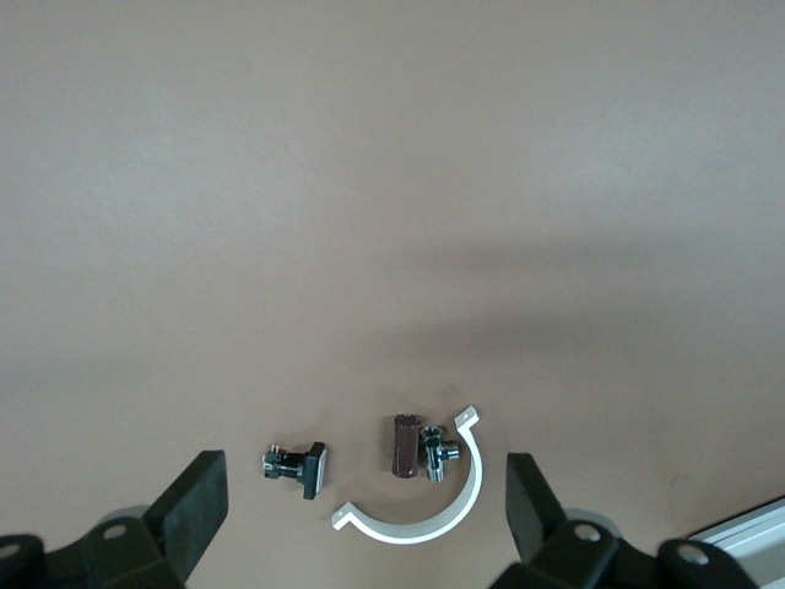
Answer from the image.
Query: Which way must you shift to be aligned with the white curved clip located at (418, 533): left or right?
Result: Looks like right.
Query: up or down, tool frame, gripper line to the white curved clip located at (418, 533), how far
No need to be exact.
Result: Target offset 9 inches down.
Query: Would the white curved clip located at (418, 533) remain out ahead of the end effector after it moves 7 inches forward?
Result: Yes
